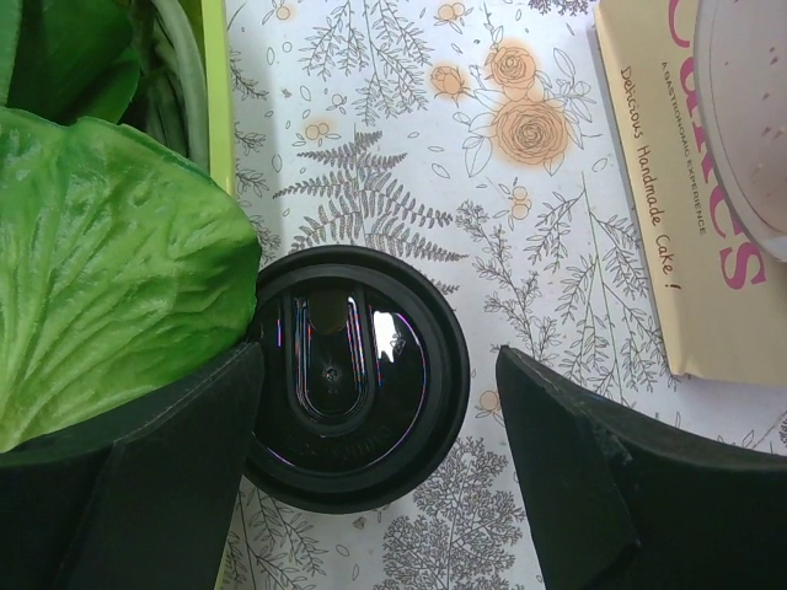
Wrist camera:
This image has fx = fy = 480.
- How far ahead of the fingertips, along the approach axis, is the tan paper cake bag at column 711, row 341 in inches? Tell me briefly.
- The tan paper cake bag: 2.2 in.
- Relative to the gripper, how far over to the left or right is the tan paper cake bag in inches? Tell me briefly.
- 6.5 in right, approximately.
